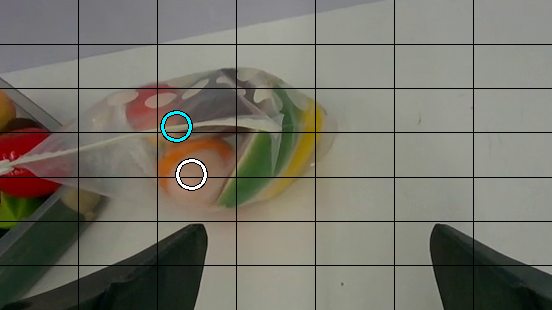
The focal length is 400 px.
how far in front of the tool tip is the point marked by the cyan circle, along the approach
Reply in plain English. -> 17.9 centimetres forward.
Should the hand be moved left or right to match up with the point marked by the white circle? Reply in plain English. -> Hmm, left.
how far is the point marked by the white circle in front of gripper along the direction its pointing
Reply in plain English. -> I'd say 14.8 centimetres.
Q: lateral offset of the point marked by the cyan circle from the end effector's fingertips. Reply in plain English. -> Roughly 12.4 centimetres to the left.
